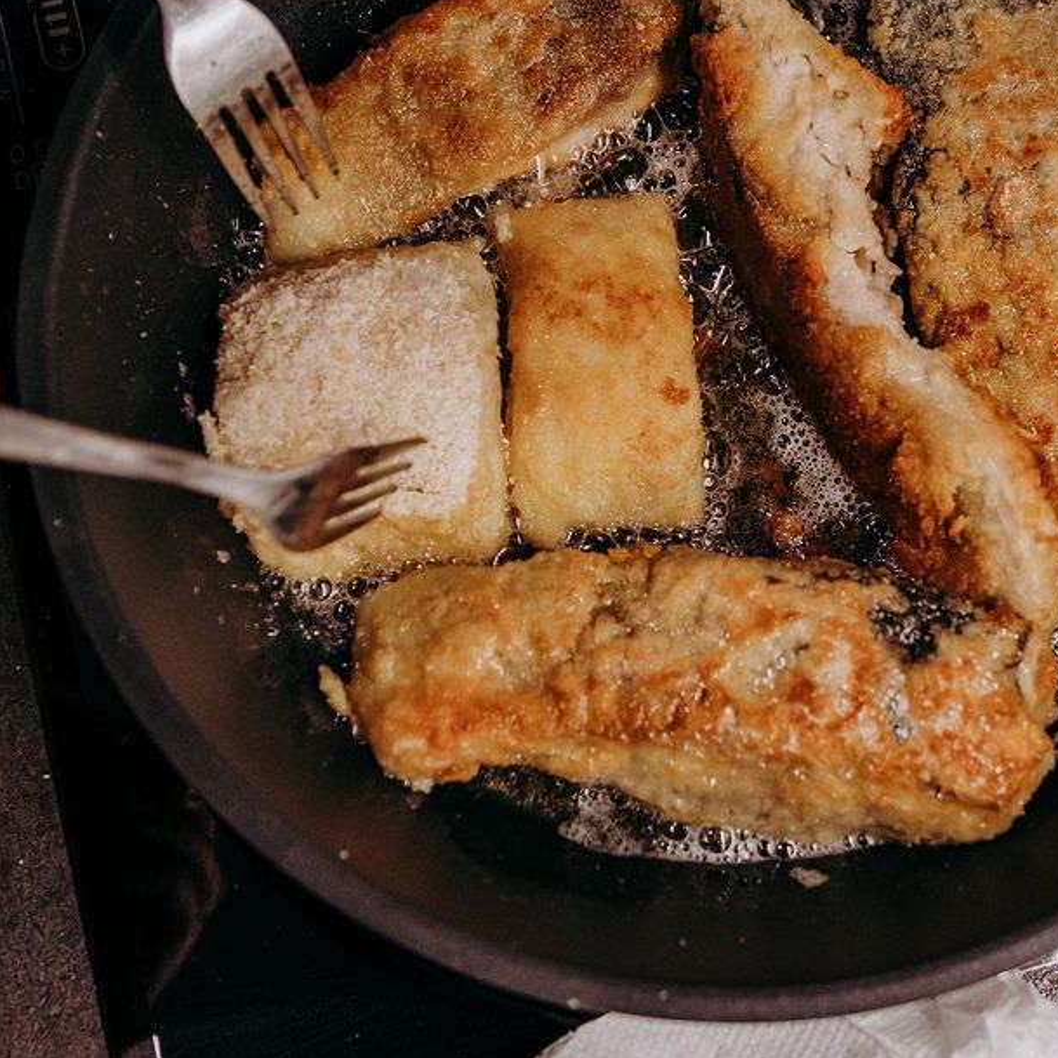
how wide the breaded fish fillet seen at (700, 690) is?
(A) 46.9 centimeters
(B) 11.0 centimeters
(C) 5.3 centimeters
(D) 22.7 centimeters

(C)

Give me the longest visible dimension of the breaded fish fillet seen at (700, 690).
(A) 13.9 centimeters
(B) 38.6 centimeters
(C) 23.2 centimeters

(A)

